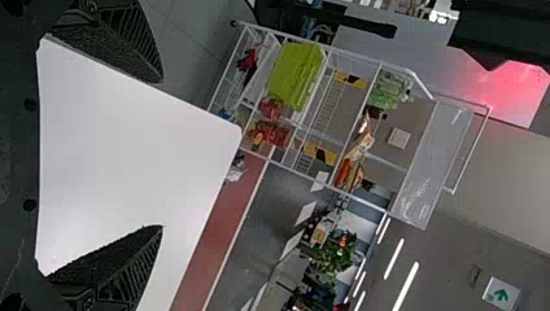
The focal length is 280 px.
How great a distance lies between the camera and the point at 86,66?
266 millimetres

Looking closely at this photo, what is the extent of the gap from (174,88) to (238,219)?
6.723 ft

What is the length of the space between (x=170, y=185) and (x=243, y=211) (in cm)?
286.0

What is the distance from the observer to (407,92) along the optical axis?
151.0 cm

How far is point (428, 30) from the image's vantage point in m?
2.06

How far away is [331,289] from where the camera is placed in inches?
358.55

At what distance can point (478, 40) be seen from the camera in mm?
1397

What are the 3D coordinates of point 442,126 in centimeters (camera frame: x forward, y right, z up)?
(157.4, 94.7, 15.8)

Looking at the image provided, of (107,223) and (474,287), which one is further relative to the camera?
(474,287)

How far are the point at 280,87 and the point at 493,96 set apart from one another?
4.888 feet

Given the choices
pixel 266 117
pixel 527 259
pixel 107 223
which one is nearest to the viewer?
pixel 107 223

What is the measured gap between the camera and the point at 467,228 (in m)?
4.27

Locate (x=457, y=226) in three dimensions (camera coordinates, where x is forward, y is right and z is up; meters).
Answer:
(4.737, 3.098, -1.226)

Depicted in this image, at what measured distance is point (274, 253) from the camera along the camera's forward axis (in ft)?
19.23

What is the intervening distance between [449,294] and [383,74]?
3863 mm

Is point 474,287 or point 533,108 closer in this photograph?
point 533,108

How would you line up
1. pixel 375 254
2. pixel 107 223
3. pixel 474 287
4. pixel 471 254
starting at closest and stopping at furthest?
pixel 107 223 < pixel 474 287 < pixel 471 254 < pixel 375 254

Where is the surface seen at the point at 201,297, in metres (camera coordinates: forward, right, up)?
(3.206, -0.844, -1.647)

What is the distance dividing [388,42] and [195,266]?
8.863 ft

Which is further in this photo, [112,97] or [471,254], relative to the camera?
[471,254]

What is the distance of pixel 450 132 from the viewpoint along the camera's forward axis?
156.6 cm

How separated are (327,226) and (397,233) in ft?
7.29

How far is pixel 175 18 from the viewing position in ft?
4.30
